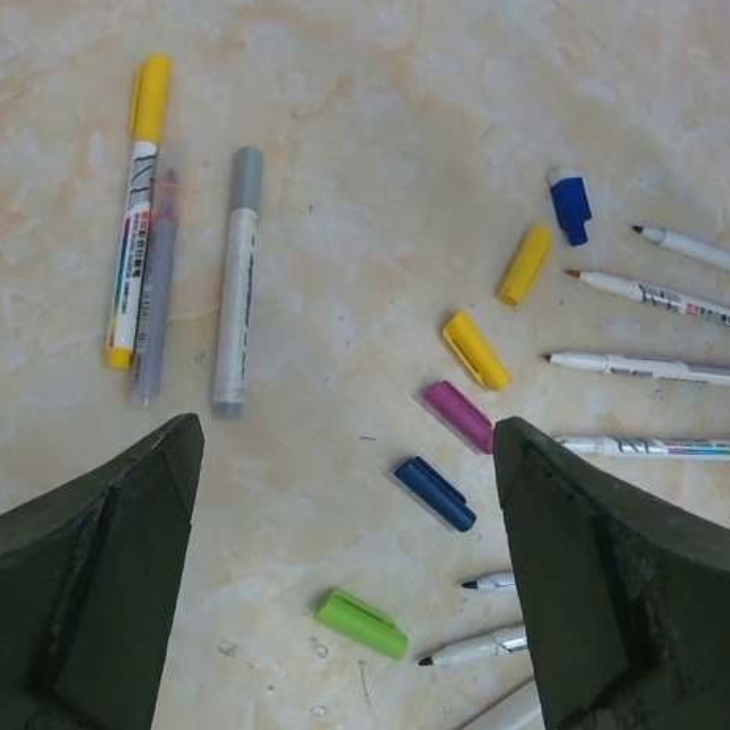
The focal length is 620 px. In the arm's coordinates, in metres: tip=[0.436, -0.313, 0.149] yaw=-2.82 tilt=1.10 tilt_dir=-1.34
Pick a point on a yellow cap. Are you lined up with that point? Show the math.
Yellow cap: pixel (154, 71)
Going straight down, the gripper lands at: (301, 461)
Error right in the image ≈ -0.071 m
Error up in the image ≈ 0.168 m
Image right, in the arm's axes = (cos(yaw), sin(yaw)) = (cos(-2.82), sin(-2.82)) = (-0.949, -0.316)
Image up, in the arm's axes = (-sin(yaw), cos(yaw)) = (0.316, -0.949)
Move = error right · image right + error up · image up = -0.071 · (-0.949, -0.316) + 0.168 · (0.316, -0.949) = (0.120, -0.137) m
New position = tip + move = (0.436, -0.313) + (0.120, -0.137) = (0.556, -0.450) m
Length of the move = √(0.120² + (-0.137)²) = 0.182 m
Lined up (within 0.02 m)? 0.182 ≥ 0.02, so no
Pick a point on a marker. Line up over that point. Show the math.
Marker: pixel (661, 298)
Going straight down, the gripper lands at: (301, 461)
Error right in the image ≈ 0.185 m
Error up in the image ≈ 0.084 m
Image right, in the arm's axes = (cos(yaw), sin(yaw)) = (cos(-2.82), sin(-2.82)) = (-0.949, -0.316)
Image up, in the arm's axes = (-sin(yaw), cos(yaw)) = (0.316, -0.949)
Move = error right · image right + error up · image up = 0.185 · (-0.949, -0.316) + 0.084 · (0.316, -0.949) = (-0.149, -0.138) m
New position = tip + move = (0.436, -0.313) + (-0.149, -0.138) = (0.287, -0.451) m
Length of the move = √((-0.149)² + (-0.138)²) = 0.203 m
Already lined up (within 0.02 m)? 0.203 ≥ 0.02, so no
